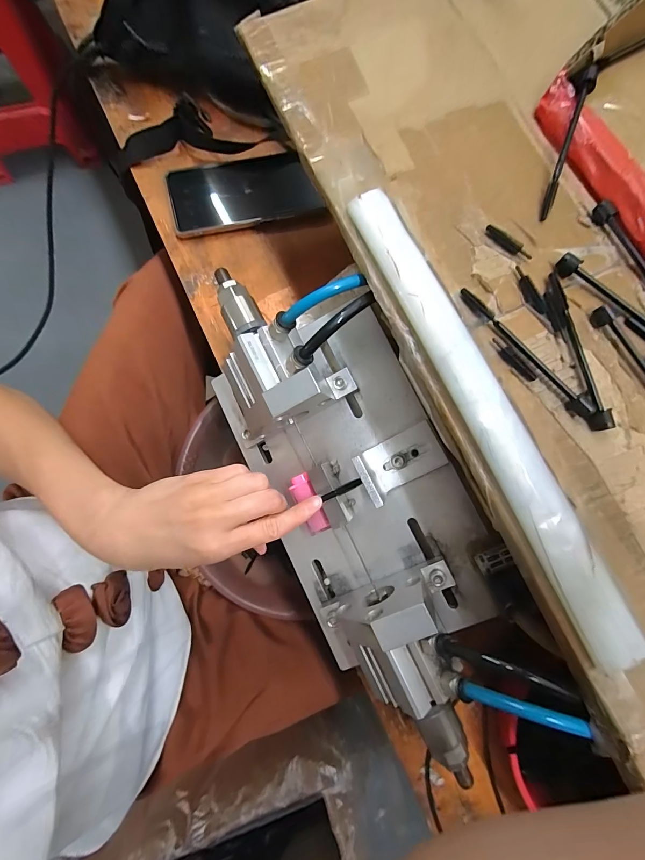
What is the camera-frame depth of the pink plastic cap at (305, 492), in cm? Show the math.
Opposite edges: (295, 476), (321, 532)
Physical span across the line of sight ≈ 4.9 cm
Span in the image = √((321 − 295)² + (532 − 476)²) = 62 px
Focal length ≈ 350 px
Distance from the camera = focal length × physical span ÷ span in the image = 350 × 4.9 ÷ 62 = 27.7 cm
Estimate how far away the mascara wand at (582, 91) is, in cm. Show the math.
Opposite edges: (594, 63), (538, 220)
Physical span across the line of sight ≈ 10.7 cm
Span in the image = √((594 − 538)² + (220 − 63)²) = 167 px
Distance from the camera = focal length × physical span ÷ span in the image = 350 × 10.7 ÷ 167 = 22.4 cm
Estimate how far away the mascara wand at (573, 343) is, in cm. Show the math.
Opposite edges: (547, 280), (606, 430)
Physical span across the line of sight ≈ 9.6 cm
Span in the image = √((606 − 547)² + (430 − 280)²) = 161 px
Distance from the camera = focal length × physical span ÷ span in the image = 350 × 9.6 ÷ 161 = 20.9 cm
